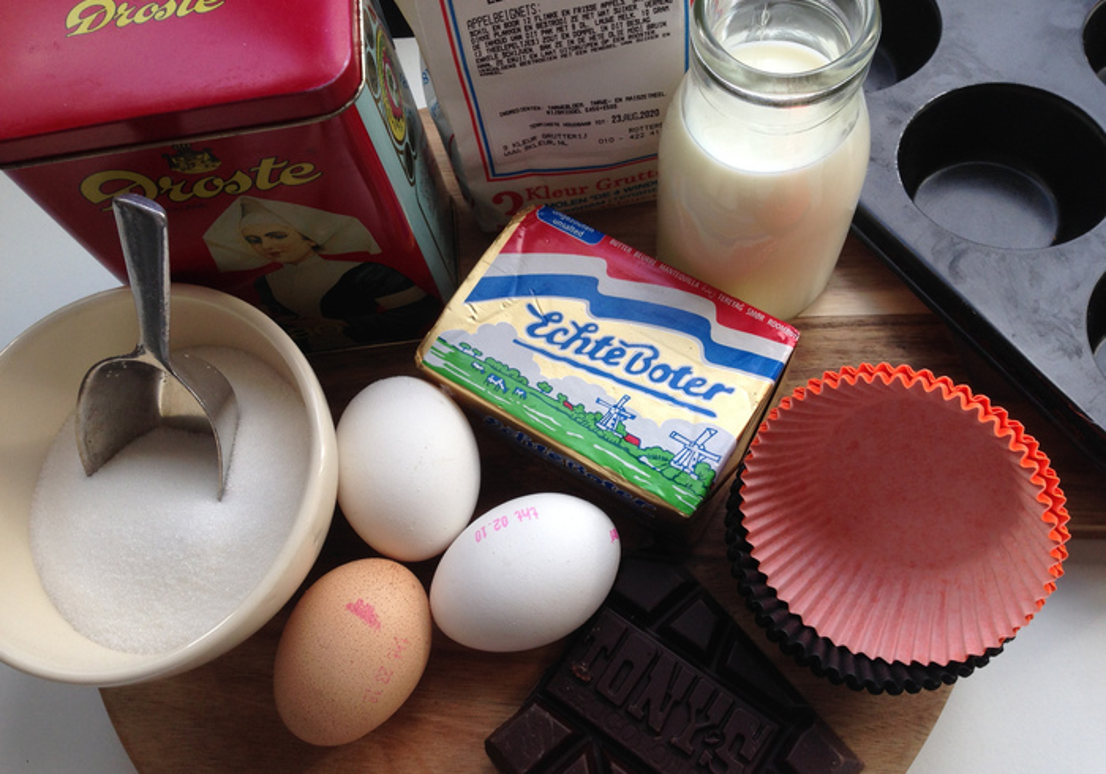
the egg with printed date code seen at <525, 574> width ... 4.0 cm
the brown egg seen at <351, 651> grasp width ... 3.9 cm
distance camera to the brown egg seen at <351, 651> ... 36.5 cm
